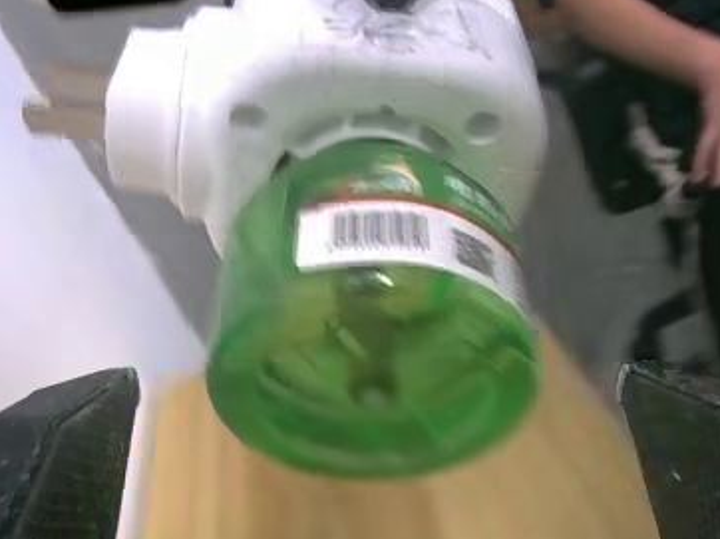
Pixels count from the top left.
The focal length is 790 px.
Operator: Ignore everything else; how wide is the green bottle (cm)?
Robot: 4.1 cm
